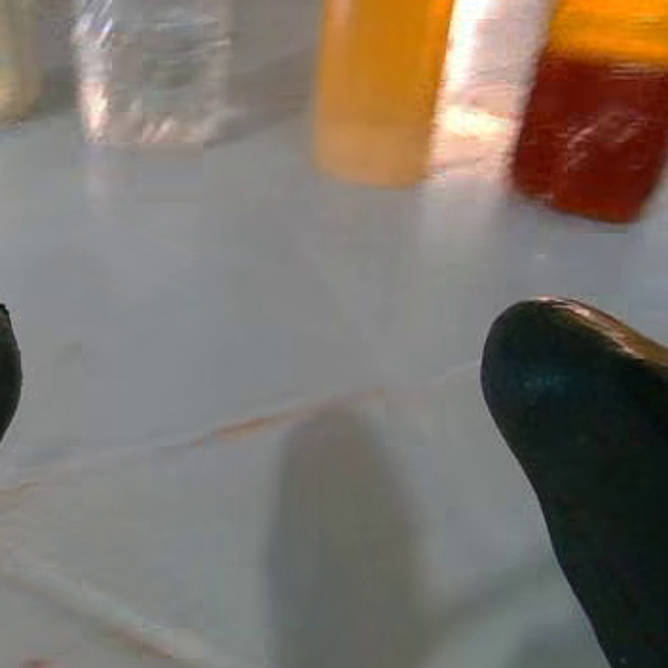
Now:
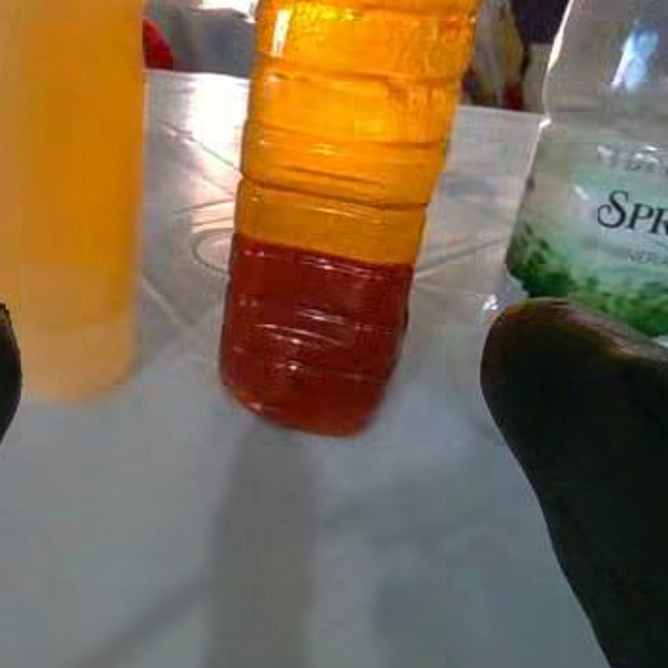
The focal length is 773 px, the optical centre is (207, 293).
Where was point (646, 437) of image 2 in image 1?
on the gripper
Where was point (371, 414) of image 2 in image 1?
[643, 210]
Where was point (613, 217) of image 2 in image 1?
out of view
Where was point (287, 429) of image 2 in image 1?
[569, 215]
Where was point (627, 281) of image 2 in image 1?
out of view
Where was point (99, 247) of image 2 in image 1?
[426, 58]
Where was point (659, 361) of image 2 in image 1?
on the gripper
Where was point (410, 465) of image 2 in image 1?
out of view
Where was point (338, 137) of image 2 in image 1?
out of view
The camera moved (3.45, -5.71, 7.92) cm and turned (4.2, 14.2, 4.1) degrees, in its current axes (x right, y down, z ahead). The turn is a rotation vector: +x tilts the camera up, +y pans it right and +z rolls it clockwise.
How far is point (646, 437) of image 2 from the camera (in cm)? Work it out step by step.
Same point in image 1: it moves with the camera, so can't triangulate
Depth: about 7.0 cm
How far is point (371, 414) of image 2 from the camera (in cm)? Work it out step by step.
Same point in image 1: (643, 210)
Lens distortion: small
Without the rotation = (643, 210) rotated by (-4.2, -14.2, -4.1) degrees = (412, 251)
Shift in y = 251 - 414 = -163 px
Pixels from centre = 251 - 293 = -42 px
Depth = (focal length * move down - pixels from centre * move ahead) / shift = (773 * (-5.71) - (-42) * 7.92) / (-163) = (-4413.83 - (-332.64)) / (-163) = -4081.19 / (-163) = 25.0 cm
